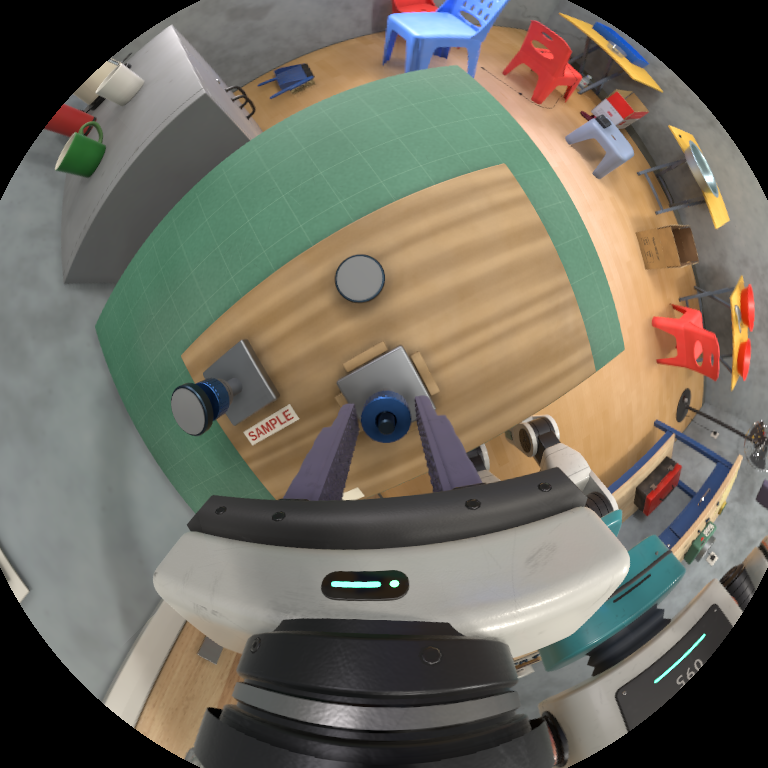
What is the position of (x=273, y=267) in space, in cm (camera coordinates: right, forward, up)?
(-12.0, 24.2, 12.7)

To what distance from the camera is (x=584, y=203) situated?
2.825 feet

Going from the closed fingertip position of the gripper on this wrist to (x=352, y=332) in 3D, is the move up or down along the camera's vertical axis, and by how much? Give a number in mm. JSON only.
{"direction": "up", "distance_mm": 75}

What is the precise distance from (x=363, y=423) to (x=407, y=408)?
0.035 meters

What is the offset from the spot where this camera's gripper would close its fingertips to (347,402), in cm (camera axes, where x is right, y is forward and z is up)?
(-3.9, 5.2, 0.5)

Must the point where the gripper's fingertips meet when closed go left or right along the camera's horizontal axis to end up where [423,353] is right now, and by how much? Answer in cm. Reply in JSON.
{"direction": "right", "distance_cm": 3.7}

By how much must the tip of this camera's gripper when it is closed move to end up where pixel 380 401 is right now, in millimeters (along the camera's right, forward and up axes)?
(-4, -18, 11)

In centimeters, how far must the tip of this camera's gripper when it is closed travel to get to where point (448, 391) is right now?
8.7

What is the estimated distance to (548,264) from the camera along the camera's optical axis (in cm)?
22.2

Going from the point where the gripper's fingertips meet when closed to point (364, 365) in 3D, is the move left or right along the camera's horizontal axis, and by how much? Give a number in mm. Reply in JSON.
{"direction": "left", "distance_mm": 21}

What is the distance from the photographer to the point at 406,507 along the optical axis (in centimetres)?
6.8

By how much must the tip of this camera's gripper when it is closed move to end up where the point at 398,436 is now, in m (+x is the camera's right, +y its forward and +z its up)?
(0.009, -0.011, -0.017)

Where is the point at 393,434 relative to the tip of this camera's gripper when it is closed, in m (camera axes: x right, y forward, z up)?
(0.005, -0.012, -0.015)

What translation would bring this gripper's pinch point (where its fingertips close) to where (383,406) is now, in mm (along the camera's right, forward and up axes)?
(-2, -17, 7)

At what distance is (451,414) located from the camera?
0.269 metres

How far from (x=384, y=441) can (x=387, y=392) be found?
0.038 meters

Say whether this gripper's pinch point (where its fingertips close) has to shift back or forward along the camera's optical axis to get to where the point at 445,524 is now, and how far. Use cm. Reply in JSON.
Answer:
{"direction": "back", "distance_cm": 14.8}

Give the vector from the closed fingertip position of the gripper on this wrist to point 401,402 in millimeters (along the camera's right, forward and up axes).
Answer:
(11, -18, 10)

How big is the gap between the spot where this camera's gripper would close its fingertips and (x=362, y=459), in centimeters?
10.3

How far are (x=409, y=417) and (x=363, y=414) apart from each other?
0.114 feet
